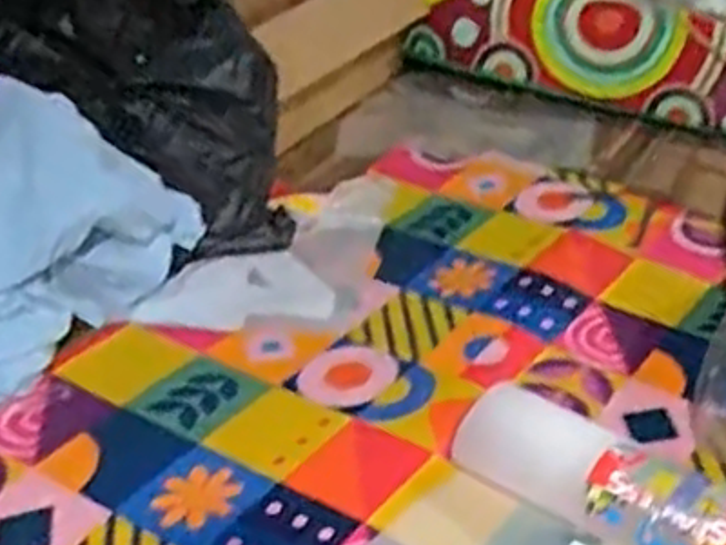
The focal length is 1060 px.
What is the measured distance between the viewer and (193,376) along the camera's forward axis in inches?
46.80

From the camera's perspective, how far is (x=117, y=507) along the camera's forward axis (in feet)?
3.369

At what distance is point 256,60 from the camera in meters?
1.383

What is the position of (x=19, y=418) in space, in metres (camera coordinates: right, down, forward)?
(-0.340, 0.154, 1.141)

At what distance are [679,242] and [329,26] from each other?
0.684 metres

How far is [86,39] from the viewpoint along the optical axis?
1.340m

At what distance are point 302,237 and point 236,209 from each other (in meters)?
0.090

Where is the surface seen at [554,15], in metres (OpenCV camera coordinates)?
(0.307, -0.393, 1.689)

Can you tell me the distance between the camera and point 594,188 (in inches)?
58.65

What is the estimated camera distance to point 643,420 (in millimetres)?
1112

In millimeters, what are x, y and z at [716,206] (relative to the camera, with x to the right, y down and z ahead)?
(497, -94, 1451)

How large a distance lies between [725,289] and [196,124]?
664mm

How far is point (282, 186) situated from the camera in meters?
1.490

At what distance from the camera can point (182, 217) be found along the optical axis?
1327 millimetres

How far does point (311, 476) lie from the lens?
1029mm
